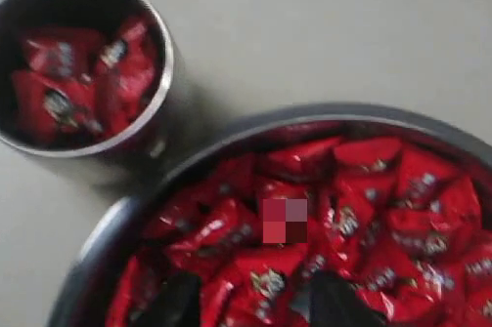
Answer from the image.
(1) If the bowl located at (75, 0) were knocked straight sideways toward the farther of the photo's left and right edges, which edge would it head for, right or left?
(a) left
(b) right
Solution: (b)
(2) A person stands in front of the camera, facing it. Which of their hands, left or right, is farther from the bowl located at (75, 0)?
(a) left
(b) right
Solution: (a)
